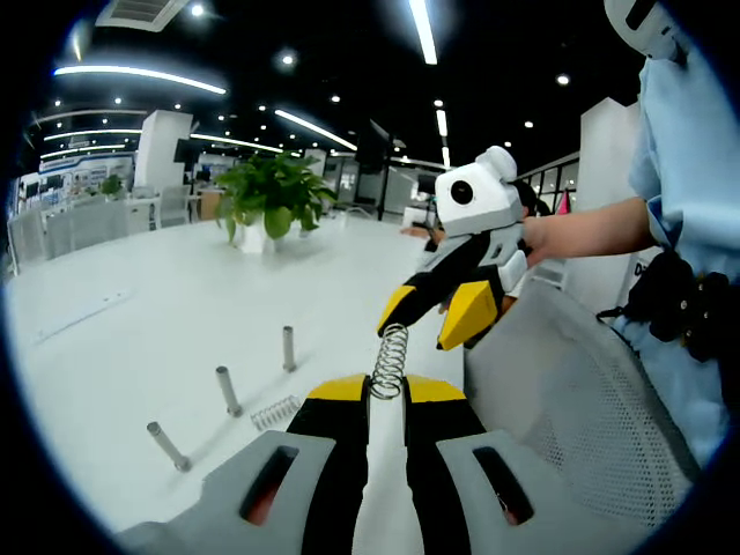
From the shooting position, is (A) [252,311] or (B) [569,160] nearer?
(A) [252,311]

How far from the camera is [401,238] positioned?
1232 millimetres

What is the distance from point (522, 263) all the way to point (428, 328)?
26.4cm

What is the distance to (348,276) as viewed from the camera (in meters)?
0.591

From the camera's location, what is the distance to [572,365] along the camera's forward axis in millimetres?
174

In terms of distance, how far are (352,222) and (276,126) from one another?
5.093 m

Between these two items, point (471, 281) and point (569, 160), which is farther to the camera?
point (569, 160)

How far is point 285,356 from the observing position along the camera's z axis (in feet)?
0.831

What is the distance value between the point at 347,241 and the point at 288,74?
12.033ft

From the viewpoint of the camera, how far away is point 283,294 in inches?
17.41

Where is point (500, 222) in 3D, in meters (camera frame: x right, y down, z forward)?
(0.106, -0.041, 0.196)

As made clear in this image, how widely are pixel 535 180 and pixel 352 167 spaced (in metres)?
4.229

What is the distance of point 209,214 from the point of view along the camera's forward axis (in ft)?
10.680

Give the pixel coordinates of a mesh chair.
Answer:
(578,394)

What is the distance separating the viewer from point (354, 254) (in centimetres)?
79.0

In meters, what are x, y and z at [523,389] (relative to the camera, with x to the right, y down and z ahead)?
(0.157, 0.132, 0.212)

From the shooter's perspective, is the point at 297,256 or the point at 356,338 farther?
the point at 297,256

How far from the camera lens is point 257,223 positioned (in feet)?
1.981
